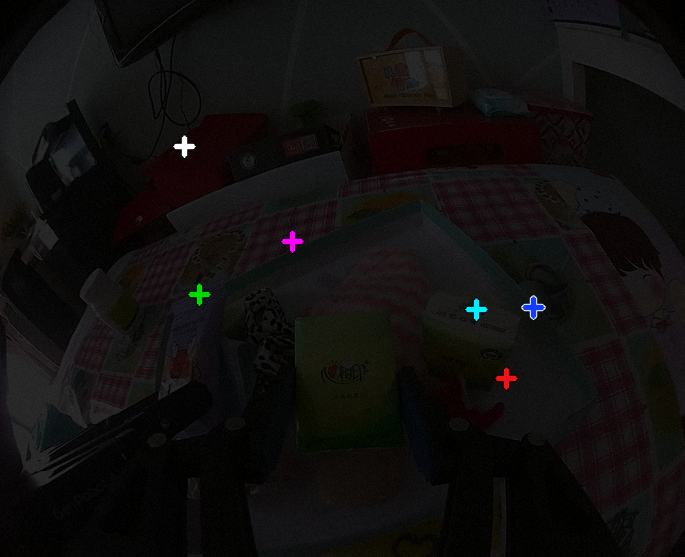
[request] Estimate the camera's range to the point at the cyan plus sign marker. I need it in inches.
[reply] 4.6
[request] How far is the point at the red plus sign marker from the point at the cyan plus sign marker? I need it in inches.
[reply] 2.8
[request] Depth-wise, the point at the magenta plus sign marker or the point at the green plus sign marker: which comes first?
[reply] point at the green plus sign marker
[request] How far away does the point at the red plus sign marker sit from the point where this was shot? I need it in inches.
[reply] 5.7
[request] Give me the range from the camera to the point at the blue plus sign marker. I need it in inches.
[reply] 5.7
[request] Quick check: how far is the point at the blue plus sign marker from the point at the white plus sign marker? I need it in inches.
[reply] 27.3
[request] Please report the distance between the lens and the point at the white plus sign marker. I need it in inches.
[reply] 19.8
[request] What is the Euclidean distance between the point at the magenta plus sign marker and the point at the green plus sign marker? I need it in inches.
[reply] 6.5
